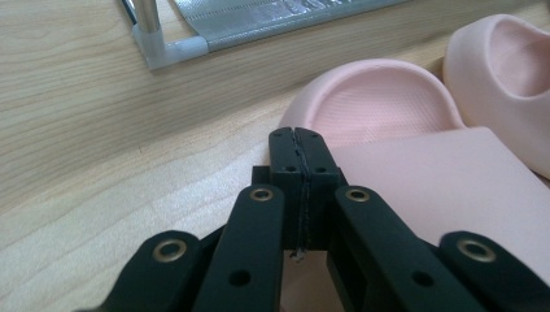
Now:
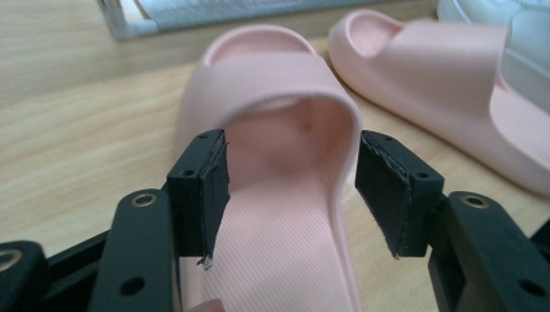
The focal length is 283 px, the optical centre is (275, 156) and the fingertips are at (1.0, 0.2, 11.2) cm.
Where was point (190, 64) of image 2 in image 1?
[258, 105]
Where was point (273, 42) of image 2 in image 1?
[391, 83]
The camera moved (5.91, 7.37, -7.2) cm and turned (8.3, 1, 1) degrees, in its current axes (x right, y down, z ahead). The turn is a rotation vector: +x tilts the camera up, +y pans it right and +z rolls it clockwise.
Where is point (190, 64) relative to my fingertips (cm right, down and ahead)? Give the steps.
Same point in image 1: (258, 105)
Lens distortion: small
With the camera's turn undone = (258, 105) rotated by (-8.3, -1, -1) degrees = (253, 147)
Parallax in y = 147 - 64 = 83 px
Pixels from centre = 147 - 156 = -9 px
Depth = (focal length × move down - pixels from centre × move ahead) / parallax = (283 × 7.37 - (-9) × (-7.2)) / 83 = (2085.71 - 64.8) / 83 = 2020.91 / 83 = 24.3 cm
Right of the camera = (x - centre x) × depth / focal length = (190 - 275) × 24.3 / 283 = -7.3 cm
Down from the camera = (y - centre y) × depth / focal length = (64 - 156) × 24.3 / 283 = -7.9 cm
From the fingertips = (right, down, depth) - fingertips = (-7.3, -7.9, 24.3) - (1.0, 0.2, 11.2) = (-8.3, -8.1, 13.1) cm
Between the fingers? no
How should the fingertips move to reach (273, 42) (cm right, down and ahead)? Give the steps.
Same point in image 1: (391, 83)
Lens distortion: small
With the camera's turn undone = (391, 83) rotated by (-8.3, -1, -1) degrees = (381, 124)
Parallax in x = 381 - 273 = 108 px
Pixels from centre = 381 - 275 = 106 px
Depth = (focal length × move right - pixels from centre × move ahead) / parallax = (283 × 5.91 - 106 × (-7.2)) / 108 = (1672.53 - (-763.2)) / 108 = 2435.73 / 108 = 22.6 cm
Right of the camera = (x - centre x) × depth / focal length = (273 - 275) × 22.6 / 283 = -0.2 cm
Down from the camera = (y - centre y) × depth / focal length = (42 - 156) × 22.6 / 283 = -9.1 cm
From the fingertips = (right, down, depth) - fingertips = (-0.2, -9.1, 22.6) - (1.0, 0.2, 11.2) = (-1.2, -9.3, 11.4) cm
Between the fingers? no
